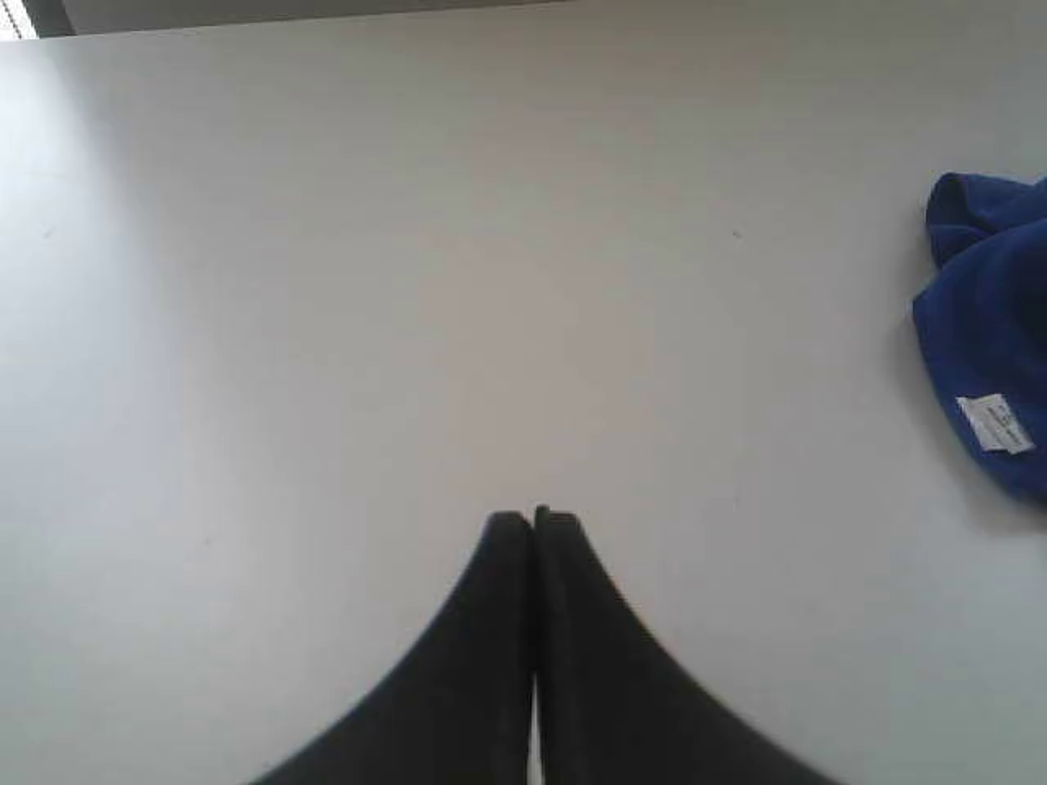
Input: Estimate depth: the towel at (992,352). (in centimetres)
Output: 31.1
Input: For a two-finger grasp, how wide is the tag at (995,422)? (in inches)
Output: 0.6
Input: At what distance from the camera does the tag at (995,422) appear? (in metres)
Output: 0.292
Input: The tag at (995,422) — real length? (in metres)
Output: 0.025
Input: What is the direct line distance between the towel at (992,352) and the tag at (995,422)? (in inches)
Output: 1.3
